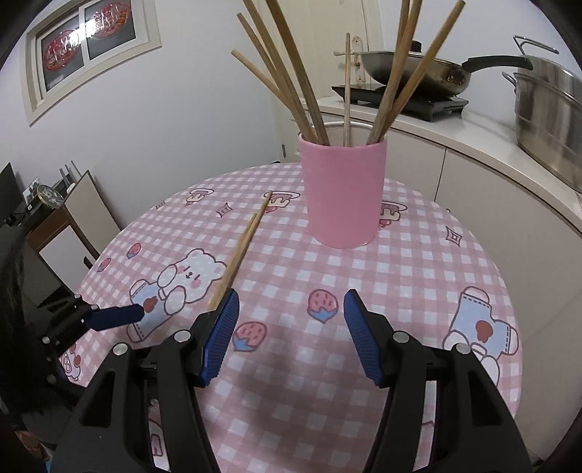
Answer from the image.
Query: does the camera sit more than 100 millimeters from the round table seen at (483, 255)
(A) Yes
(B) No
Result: A
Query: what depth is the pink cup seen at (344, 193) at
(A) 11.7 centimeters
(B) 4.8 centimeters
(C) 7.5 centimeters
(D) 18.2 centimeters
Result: D
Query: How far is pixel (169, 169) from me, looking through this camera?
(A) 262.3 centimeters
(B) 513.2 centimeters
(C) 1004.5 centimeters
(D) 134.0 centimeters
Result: D
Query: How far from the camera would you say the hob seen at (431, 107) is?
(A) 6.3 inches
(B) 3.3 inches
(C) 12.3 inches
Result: C
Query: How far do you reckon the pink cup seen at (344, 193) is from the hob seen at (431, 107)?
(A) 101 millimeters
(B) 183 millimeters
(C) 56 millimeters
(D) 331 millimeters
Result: D
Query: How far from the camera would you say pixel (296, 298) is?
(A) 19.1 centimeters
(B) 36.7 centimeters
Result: A
